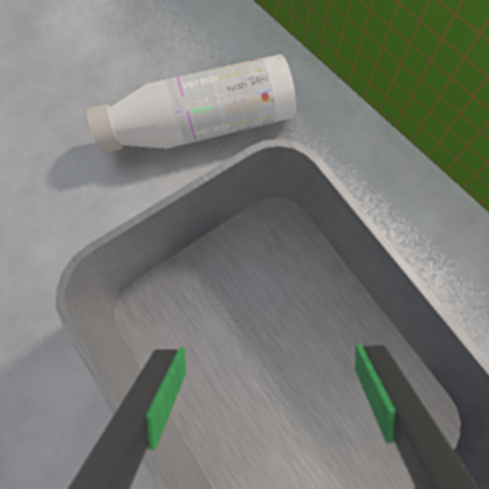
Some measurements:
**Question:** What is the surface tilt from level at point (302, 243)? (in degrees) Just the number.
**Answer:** 0

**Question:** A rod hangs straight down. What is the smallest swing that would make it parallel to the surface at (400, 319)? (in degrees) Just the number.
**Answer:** 1

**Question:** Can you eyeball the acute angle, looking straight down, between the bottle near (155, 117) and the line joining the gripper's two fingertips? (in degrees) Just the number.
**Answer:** 16

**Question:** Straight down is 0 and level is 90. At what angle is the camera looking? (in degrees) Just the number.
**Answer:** 18

